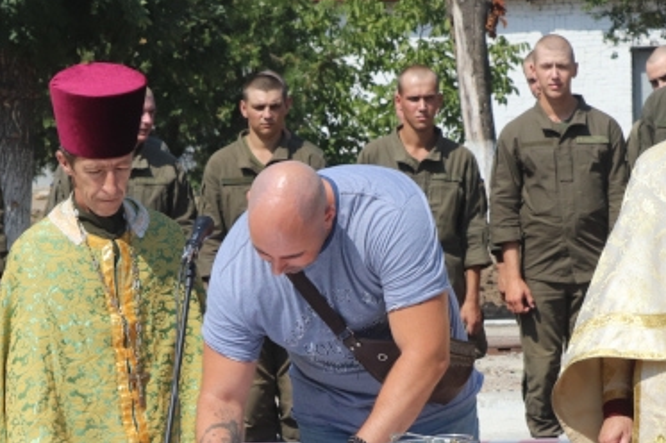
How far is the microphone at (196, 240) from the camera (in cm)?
460.5
